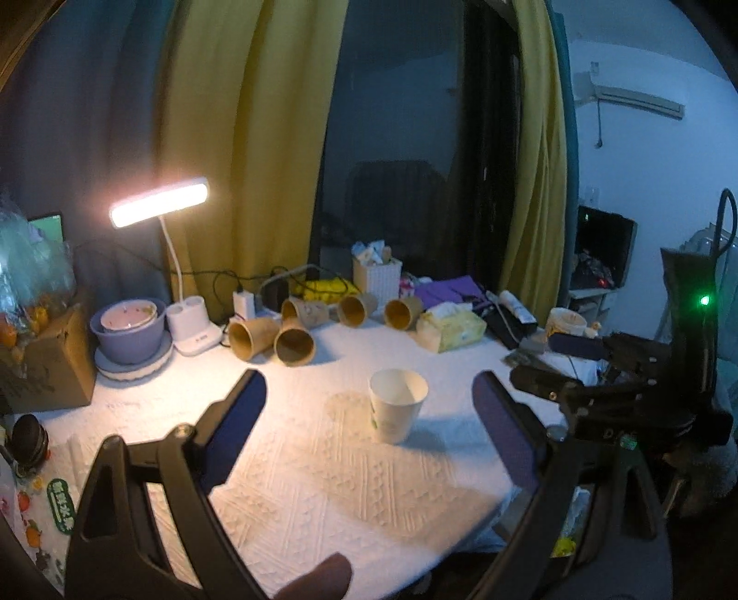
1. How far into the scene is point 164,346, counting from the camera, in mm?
419mm
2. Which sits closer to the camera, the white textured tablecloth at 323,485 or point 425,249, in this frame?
The white textured tablecloth at 323,485
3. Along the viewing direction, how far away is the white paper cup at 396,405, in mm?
293mm
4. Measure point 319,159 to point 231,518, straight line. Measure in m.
0.624m
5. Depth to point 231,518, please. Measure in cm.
19.9cm
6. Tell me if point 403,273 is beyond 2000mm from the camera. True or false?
False
